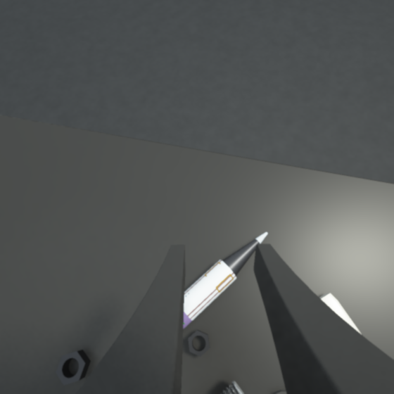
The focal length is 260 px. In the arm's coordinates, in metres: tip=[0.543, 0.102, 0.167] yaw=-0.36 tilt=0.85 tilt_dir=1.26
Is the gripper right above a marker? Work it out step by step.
Marker: pixel (216, 280)
Where the gripper would land, going straight down: (217, 278)
Gap right in the image: about 0.000 m
Gap up in the image: about -0.002 m
Image right, in the arm's axes = (cos(yaw), sin(yaw)) = (cos(-0.36), sin(-0.36)) = (0.936, -0.352)
Image up, in the arm's axes = (-sin(yaw), cos(yaw)) = (0.352, 0.936)
Move = gap right * image right + gap up * image up = 0.000 * (0.936, -0.352) + (-0.002) * (0.352, 0.936) = (-0.001, -0.002) m
Goal = tip + move = (0.543, 0.102) + (-0.001, -0.002) = (0.542, 0.100) m
Length of the move = sqrt((-0.001)^2 + (-0.002)^2) = 0.002 m
Lined up (within 0.02 m)? 0.002 < 0.02, so yes
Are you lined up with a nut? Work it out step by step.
Nut: pixel (65, 369)
Where the gripper would land, going straight down: (217, 278)
Gap right in the image: about -0.098 m
Gap up in the image: about -0.053 m
Image right, in the arm's axes = (cos(yaw), sin(yaw)) = (cos(-0.36), sin(-0.36)) = (0.936, -0.352)
Image up, in the arm's axes = (-sin(yaw), cos(yaw)) = (0.352, 0.936)
Move = gap right * image right + gap up * image up = -0.098 * (0.936, -0.352) + (-0.053) * (0.352, 0.936) = (-0.110, -0.015) m
Goal = tip + move = (0.543, 0.102) + (-0.110, -0.015) = (0.433, 0.087) m
Length of the move = sqrt((-0.110)^2 + (-0.015)^2) = 0.111 m
Lined up (within 0.02 m)? 0.111 >= 0.02, so no
